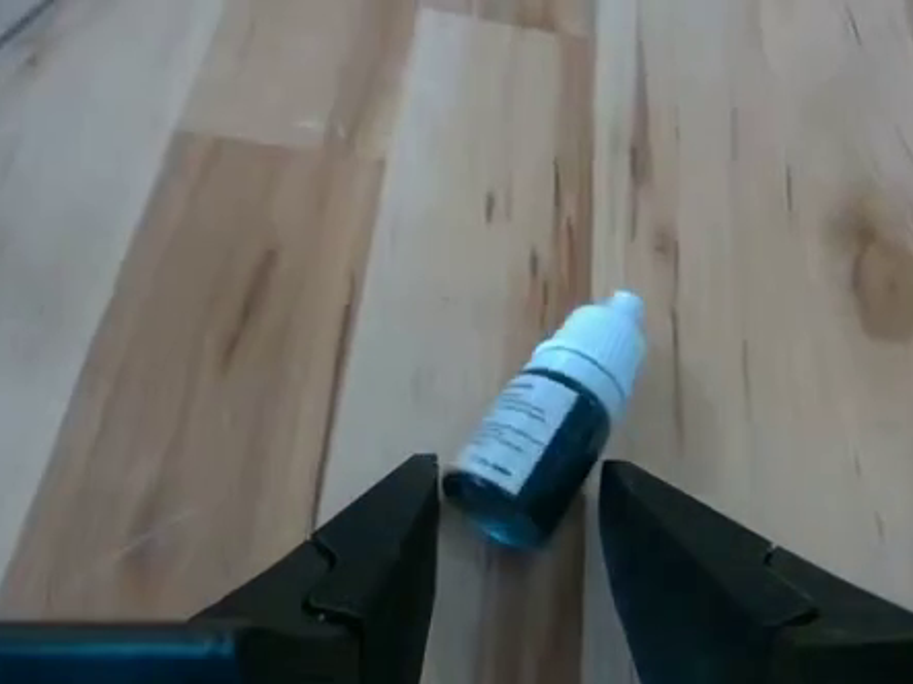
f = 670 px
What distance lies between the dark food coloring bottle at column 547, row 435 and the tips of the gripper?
My estimate: 0.5 in.

